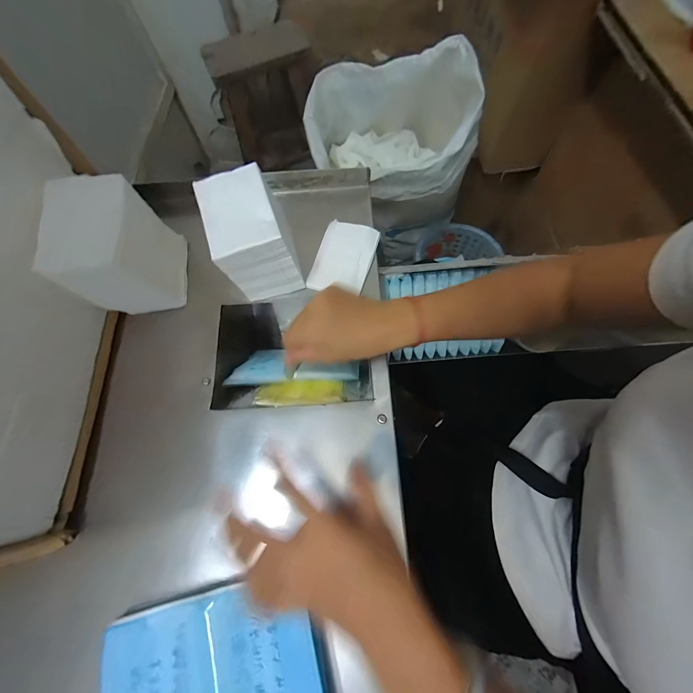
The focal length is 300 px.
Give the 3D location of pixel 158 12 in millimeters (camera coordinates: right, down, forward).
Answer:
(-638, -1130, 1021)

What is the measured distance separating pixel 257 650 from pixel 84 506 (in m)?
0.222

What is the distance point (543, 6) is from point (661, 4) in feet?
0.737

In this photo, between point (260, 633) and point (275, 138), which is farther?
point (275, 138)

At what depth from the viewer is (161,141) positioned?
4.233 ft

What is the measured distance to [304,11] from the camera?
3.614 ft

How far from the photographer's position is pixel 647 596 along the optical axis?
0.524 feet

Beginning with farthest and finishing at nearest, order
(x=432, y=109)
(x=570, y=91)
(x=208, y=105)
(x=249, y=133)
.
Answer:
1. (x=208, y=105)
2. (x=249, y=133)
3. (x=570, y=91)
4. (x=432, y=109)

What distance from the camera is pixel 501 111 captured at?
909mm

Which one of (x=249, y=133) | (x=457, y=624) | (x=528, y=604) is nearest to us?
(x=528, y=604)

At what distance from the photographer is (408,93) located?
70.4cm

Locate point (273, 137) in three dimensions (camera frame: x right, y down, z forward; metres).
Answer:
(-0.345, -0.988, 1.428)

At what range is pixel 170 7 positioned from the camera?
1.019 metres

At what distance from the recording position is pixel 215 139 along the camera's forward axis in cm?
136.7

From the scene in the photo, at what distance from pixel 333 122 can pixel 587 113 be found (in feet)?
2.440

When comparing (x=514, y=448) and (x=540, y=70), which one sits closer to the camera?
(x=514, y=448)

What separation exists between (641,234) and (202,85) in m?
1.760

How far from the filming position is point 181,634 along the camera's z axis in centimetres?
23.8

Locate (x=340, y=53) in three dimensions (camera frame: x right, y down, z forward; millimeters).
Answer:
(-24, -1191, 1225)

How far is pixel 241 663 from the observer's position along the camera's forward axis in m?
0.228

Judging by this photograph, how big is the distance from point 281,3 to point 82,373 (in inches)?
57.34

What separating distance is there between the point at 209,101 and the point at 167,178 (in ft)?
1.269
